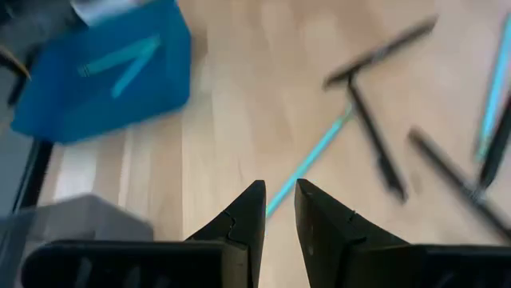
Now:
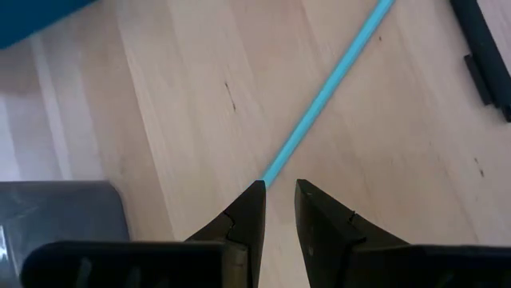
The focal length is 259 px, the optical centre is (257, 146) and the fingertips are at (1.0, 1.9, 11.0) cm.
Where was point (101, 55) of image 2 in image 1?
[167, 143]
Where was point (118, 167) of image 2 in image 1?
[157, 213]
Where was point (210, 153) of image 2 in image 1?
[220, 207]
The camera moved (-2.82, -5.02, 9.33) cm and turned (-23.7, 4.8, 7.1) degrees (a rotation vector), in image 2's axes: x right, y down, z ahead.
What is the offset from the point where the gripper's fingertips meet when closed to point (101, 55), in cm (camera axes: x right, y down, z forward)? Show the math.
In image 1: (167, 143)
Lens distortion: small
With the camera's turn undone = (167, 143) rotated by (23.7, -4.8, -7.1) degrees = (125, 42)
Parallax in x = 125 - 101 = 24 px
Pixels from centre = 125 - 257 = -132 px
Depth = (focal length * move right - pixels from centre * move ahead) / parallax = (259 * (-2.82) - (-132) * 9.33) / 24 = (-730.38 - (-1231.56)) / 24 = 501.18 / 24 = 20.9 cm
Right of the camera ~ -12.8 cm
Down from the camera ~ -7.4 cm
From the fingertips = (right, down, depth) - fingertips = (-12.8, -7.4, 20.9) - (1.0, 1.9, 11.0) = (-13.8, -9.3, 9.9) cm
Is that point where the fingertips would close? no
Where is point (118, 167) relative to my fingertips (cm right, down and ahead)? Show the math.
In image 1: (157, 213)
Lens distortion: small
With the camera's turn undone = (157, 213) rotated by (23.7, -4.8, -7.1) degrees = (137, 118)
Parallax in y = 118 - 167 = -49 px
Pixels from centre = 118 - 146 = -28 px
Depth = (focal length * move down - pixels from centre * move ahead) / parallax = (259 * (-5.02) - (-28) * 9.33) / (-49) = (-1300.18 - (-261.24)) / (-49) = -1038.94 / (-49) = 21.2 cm
Right of the camera = (x - centre x) * depth / focal length = (118 - 257) * 21.2 / 259 = -11.4 cm
Down from the camera = (y - centre y) * depth / focal length = (167 - 146) * 21.2 / 259 = 1.7 cm
From the fingertips = (right, down, depth) - fingertips = (-11.4, 1.7, 21.2) - (1.0, 1.9, 11.0) = (-12.4, -0.2, 10.2) cm
Is that point where the fingertips would close? no
